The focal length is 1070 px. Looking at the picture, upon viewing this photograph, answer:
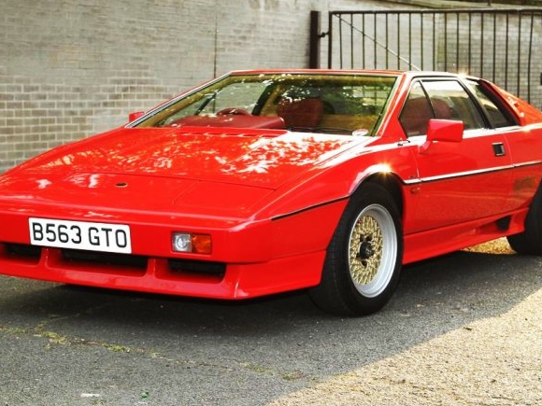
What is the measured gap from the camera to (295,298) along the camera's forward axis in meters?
5.85

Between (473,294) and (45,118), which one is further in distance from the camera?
(45,118)

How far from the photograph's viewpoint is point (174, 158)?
537 centimetres

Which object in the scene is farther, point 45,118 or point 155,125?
point 45,118

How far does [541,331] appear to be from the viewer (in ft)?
16.8

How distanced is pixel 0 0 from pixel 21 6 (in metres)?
0.28

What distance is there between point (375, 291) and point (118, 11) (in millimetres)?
7148

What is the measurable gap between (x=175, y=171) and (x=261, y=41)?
9080mm

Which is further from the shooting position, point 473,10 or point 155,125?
point 473,10

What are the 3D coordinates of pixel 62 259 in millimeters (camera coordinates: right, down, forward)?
(-979, 267, 5025)

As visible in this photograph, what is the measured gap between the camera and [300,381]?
4.19 m

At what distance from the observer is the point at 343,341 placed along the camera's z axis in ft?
16.0

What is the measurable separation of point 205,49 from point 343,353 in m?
8.86

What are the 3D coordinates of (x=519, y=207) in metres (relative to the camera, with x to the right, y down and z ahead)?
(1.61, 0.03, 6.95)

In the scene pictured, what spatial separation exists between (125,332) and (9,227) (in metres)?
0.73

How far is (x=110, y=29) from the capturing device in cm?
1166

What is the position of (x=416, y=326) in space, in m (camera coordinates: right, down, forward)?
(0.71, 0.60, 5.20)

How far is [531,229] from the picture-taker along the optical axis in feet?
23.4

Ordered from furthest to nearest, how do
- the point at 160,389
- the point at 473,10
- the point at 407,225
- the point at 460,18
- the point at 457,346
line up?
the point at 460,18 → the point at 473,10 → the point at 407,225 → the point at 457,346 → the point at 160,389

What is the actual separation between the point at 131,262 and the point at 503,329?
5.92 ft

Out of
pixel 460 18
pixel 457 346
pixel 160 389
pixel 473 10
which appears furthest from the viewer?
pixel 460 18

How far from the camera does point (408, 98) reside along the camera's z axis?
6.04 m

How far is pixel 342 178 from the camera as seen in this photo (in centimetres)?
510
